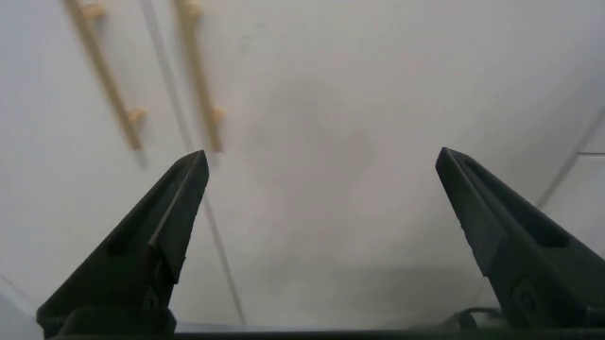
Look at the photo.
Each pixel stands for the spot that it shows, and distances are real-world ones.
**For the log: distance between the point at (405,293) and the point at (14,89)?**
53.7cm.

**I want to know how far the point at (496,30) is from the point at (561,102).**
9.7cm.

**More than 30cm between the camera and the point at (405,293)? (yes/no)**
Yes.

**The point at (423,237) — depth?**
38.7cm.

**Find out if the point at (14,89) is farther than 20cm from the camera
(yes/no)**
Yes.

